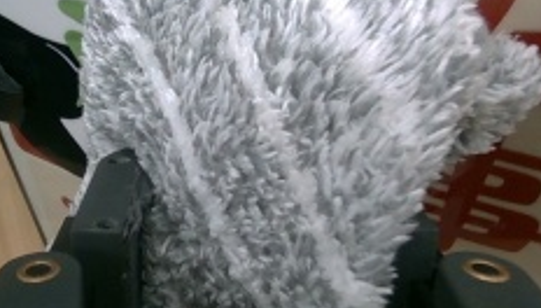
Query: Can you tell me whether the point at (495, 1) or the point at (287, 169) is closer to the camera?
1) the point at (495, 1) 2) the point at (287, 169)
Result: 2
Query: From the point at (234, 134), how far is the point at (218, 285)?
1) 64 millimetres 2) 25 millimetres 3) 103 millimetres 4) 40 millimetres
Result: 2
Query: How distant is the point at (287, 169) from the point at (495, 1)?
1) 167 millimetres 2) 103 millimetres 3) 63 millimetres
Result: 3
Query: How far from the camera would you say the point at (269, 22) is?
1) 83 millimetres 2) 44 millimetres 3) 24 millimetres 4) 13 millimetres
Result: 1
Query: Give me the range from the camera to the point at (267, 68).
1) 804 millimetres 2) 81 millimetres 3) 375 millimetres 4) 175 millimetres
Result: 2
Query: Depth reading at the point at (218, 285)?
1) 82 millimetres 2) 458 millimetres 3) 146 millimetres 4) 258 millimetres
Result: 1
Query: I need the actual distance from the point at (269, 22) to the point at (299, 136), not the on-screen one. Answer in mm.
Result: 19 millimetres.
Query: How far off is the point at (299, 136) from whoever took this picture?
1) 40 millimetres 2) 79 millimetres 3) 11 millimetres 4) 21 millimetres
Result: 2
